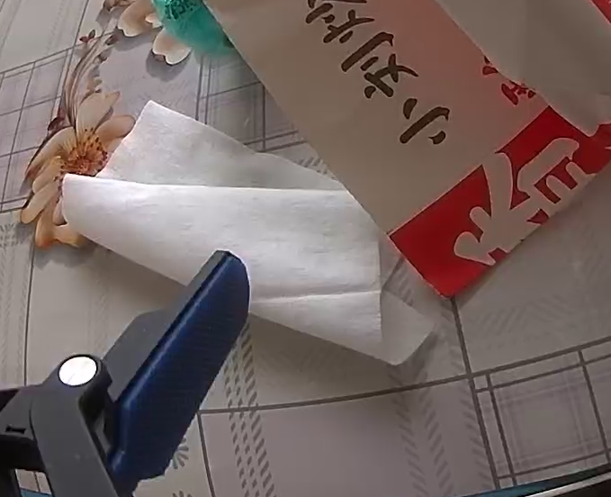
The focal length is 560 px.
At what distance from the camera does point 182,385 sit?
0.311ft

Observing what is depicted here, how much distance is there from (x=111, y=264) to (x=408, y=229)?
0.137 metres

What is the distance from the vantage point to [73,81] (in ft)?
0.966

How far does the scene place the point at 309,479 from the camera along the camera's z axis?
18.1cm

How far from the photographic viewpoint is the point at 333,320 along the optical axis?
0.583 feet

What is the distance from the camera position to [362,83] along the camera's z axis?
6.74 inches

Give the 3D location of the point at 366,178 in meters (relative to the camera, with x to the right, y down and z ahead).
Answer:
(0.020, -0.023, 0.178)

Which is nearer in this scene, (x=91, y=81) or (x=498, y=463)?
(x=498, y=463)

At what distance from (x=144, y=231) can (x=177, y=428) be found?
0.135 meters

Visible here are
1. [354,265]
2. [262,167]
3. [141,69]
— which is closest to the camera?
[354,265]

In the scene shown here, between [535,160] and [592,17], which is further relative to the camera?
[535,160]

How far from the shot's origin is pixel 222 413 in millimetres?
200

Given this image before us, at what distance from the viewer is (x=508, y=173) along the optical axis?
0.569 feet

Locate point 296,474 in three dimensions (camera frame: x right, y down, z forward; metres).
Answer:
(-0.008, 0.079, 0.183)

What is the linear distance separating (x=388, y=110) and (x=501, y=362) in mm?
90

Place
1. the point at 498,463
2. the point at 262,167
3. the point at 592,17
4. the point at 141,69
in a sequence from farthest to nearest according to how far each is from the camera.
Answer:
1. the point at 141,69
2. the point at 262,167
3. the point at 498,463
4. the point at 592,17

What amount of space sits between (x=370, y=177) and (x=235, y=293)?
0.079 meters

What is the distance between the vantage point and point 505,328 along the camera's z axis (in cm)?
17.2

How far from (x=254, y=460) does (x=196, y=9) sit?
170 mm

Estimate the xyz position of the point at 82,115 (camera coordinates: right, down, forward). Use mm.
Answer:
(-125, -62, 281)

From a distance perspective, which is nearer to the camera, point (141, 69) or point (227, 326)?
point (227, 326)

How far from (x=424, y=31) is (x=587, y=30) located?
6.6 centimetres

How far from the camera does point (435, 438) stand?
6.70 inches
